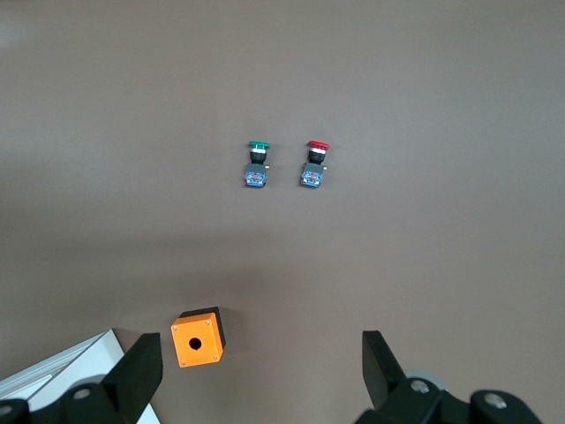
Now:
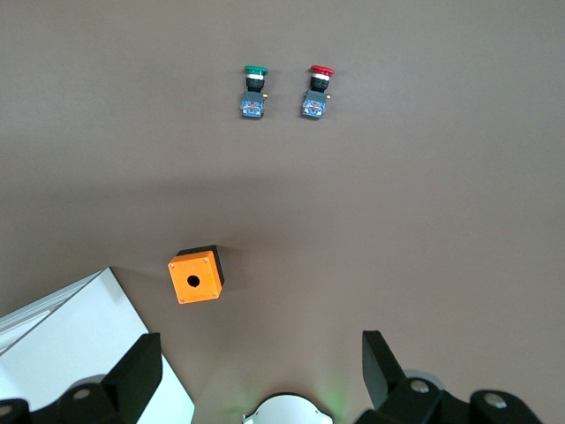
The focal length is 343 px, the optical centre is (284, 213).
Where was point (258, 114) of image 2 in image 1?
[260, 183]
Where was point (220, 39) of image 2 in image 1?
[227, 118]
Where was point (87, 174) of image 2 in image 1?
[99, 238]
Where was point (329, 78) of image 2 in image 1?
[325, 151]
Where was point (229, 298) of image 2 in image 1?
[230, 361]
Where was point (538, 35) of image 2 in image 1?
[510, 115]
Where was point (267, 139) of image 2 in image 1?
[268, 205]
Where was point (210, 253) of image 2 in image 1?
[212, 315]
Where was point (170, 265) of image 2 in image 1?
[173, 327]
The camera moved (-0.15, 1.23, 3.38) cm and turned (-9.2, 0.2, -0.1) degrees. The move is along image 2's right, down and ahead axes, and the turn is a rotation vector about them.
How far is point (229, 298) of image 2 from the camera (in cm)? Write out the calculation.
Same point in image 1: (230, 361)
Lens distortion: small
With the camera's turn undone = (230, 361) rotated by (9.2, -0.2, 0.1) degrees = (231, 299)
Parallax in x = 231 - 229 = 2 px, too small to triangulate
Depth by eye ~ 66.4 cm
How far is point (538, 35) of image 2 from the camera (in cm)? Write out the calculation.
Same point in image 1: (510, 115)
Lens distortion: small
With the camera's turn undone = (510, 115) rotated by (9.2, -0.2, 0.1) degrees = (522, 53)
Parallax in y = 53 - 35 = 18 px
Pixels from centre = 53 - 213 = -160 px
Depth = (focal length * move down - pixels from centre * move ahead) / parallax = (343 * 1.23 - (-160) * 3.38) / 18 = (421.89 - (-540.8)) / 18 = 962.69 / 18 = 53.5 cm
